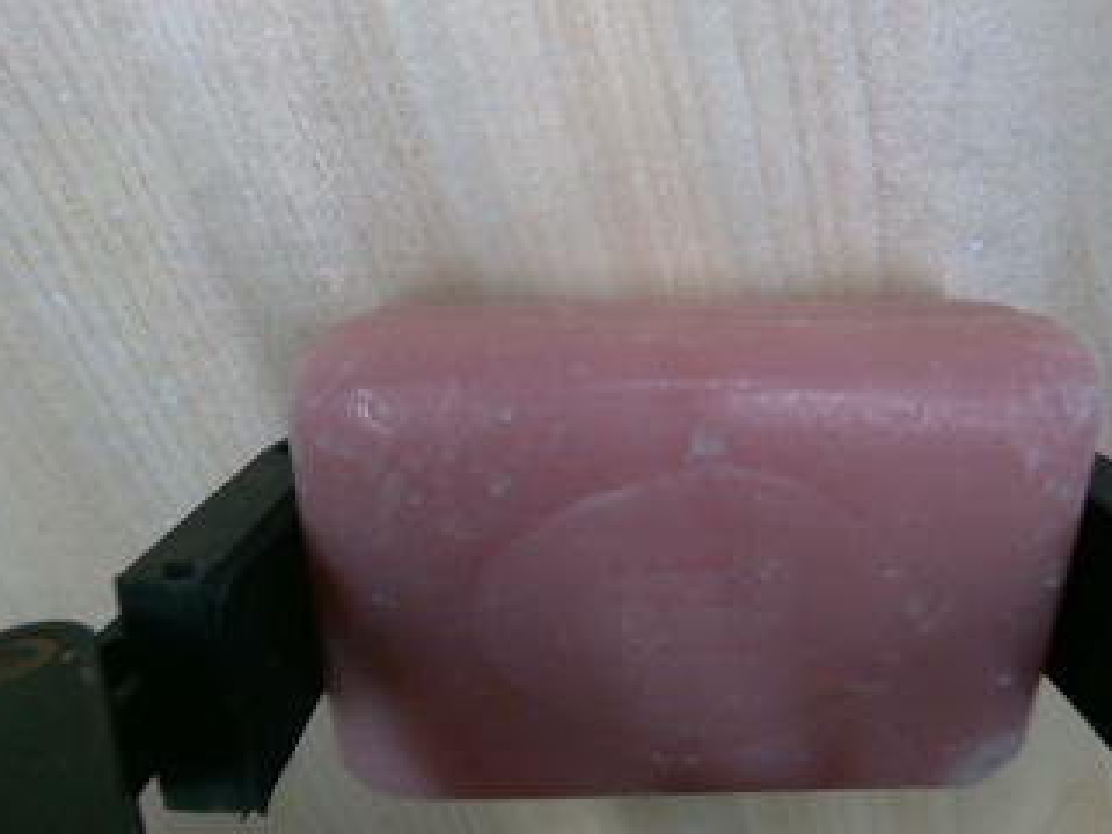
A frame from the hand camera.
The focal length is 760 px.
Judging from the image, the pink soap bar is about 71 mm long.
